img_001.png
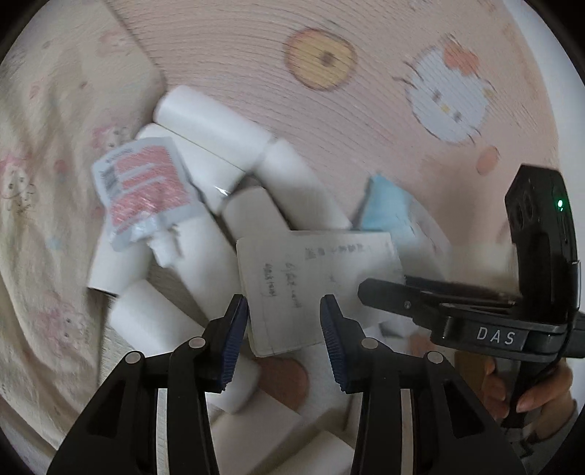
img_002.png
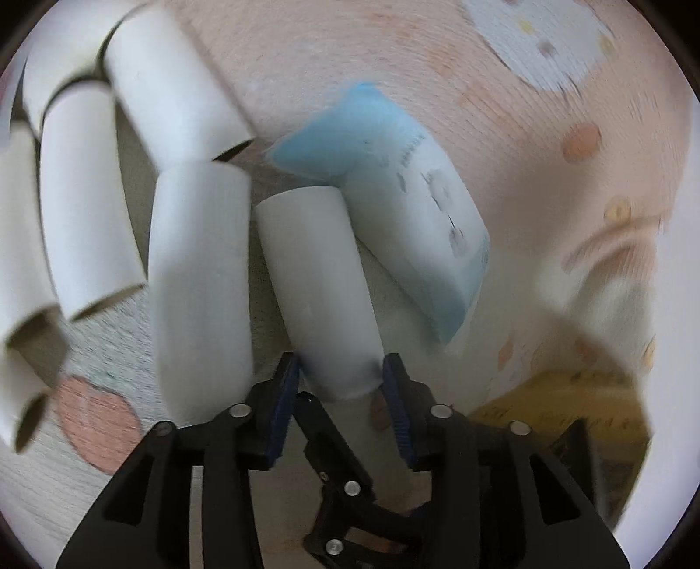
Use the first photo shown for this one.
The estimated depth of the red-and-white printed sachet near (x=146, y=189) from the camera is 5.1in.
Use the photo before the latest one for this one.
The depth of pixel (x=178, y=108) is 5.6in.
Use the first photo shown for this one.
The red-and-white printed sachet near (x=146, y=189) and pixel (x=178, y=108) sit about 3.0in from each other.
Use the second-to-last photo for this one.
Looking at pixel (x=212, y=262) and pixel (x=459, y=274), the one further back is pixel (x=459, y=274).
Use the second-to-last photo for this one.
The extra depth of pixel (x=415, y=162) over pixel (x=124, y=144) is 4.4in.
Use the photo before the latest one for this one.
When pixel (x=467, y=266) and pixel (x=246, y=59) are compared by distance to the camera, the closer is pixel (x=246, y=59).
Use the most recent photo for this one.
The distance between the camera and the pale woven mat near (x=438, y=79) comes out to 5.4in.
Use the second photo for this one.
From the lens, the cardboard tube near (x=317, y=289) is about 4.4in away.
